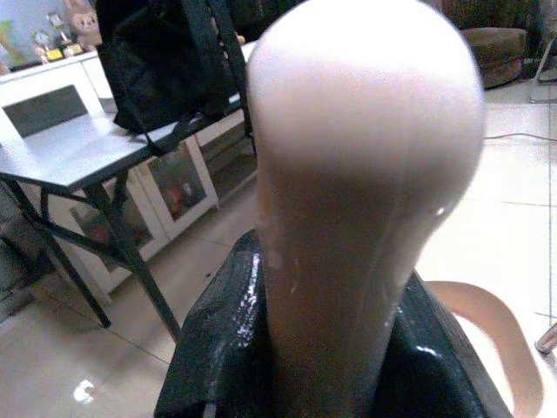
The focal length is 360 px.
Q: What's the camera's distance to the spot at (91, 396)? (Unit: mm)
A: approximately 982 millimetres
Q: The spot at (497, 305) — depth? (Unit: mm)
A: approximately 477 millimetres
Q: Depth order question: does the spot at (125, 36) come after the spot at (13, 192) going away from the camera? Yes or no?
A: no
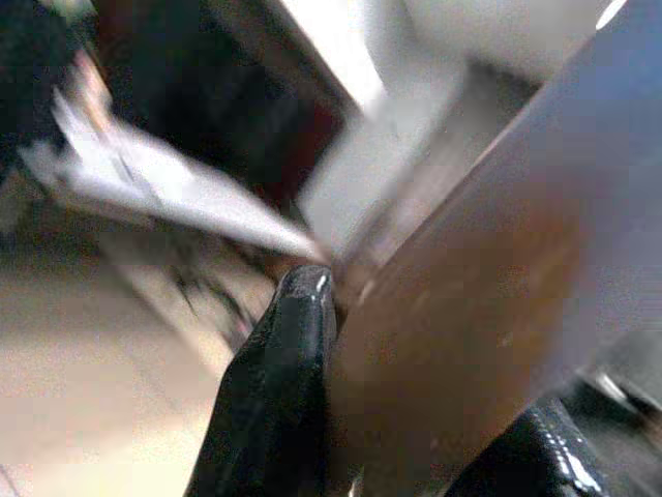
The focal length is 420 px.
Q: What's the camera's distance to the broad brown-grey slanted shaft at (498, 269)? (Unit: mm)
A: approximately 66 millimetres
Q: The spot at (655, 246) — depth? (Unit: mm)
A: approximately 58 millimetres
